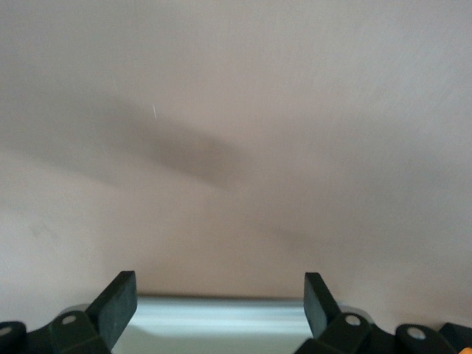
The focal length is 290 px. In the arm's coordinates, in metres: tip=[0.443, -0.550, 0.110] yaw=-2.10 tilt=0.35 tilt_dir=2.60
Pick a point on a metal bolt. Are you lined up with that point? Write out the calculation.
Metal bolt: at (415, 332)
Going straight down, the gripper lands at: (227, 192)
Offset right in the picture ≈ 0.071 m
Offset up in the picture ≈ 0.037 m (measured in the arm's xy plane; from this camera angle, the point appears below the landing spot)
Picture right, in the arm's axes = (cos(yaw), sin(yaw)) = (cos(-2.10), sin(-2.10)) = (-0.505, -0.863)
Picture up, in the arm's axes = (-sin(yaw), cos(yaw)) = (0.863, -0.505)
Move = offset right × picture right + offset up × picture up = 0.071 × (-0.505, -0.863) + 0.037 × (0.863, -0.505) = (-0.004, -0.080) m
New position = tip + move = (0.443, -0.550) + (-0.004, -0.080) = (0.439, -0.630) m
Distance to move = √((-0.004)² + (-0.080)²) = 0.080 m
Lined up (within 0.02 m)? 0.080 ≥ 0.02, so no
